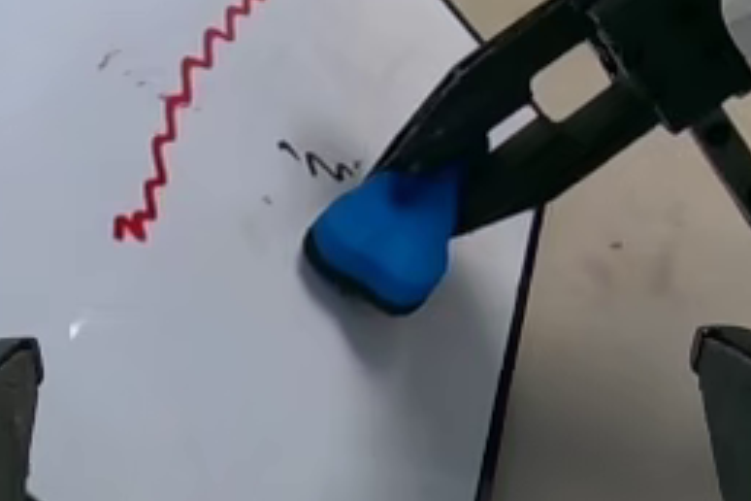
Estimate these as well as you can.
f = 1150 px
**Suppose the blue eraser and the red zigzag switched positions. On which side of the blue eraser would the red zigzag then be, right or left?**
Right

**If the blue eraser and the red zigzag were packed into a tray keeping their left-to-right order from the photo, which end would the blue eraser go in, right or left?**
Right

